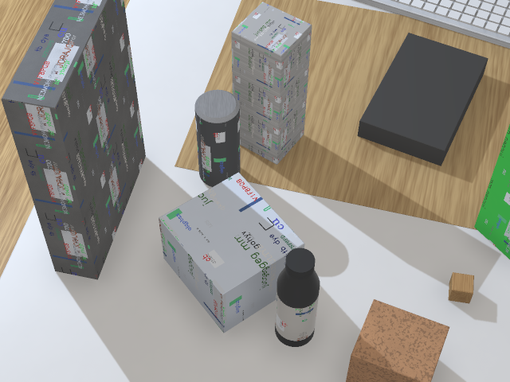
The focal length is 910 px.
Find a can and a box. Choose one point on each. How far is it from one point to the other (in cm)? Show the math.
Can: pixel (217, 136), depth ~ 108.5 cm
Box: pixel (228, 249), depth ~ 101.2 cm
Gap in the image plane ~ 13.0 cm
Depth gap = 108.5 - 101.2 = 7.3 cm
Straight-line distance = sqrt(gap in the image plane**2 + depth gap**2) = sqrt(13.0**2 + 7.3**2) = 14.9 cm
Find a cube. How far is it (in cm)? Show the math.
Location: (460, 287)
Edge pixels: (459, 302), (463, 274)
Apparent size = sqrt((463 - 459)**2 + (302 - 274)**2) = 28 px
Real size ~ 3.3 cm
Depth = focal length * real size / apparent size = 910 * 3.3 / 28 = 107.2 cm
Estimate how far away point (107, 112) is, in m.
1.004
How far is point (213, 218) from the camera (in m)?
1.037
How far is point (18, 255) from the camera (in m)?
1.108
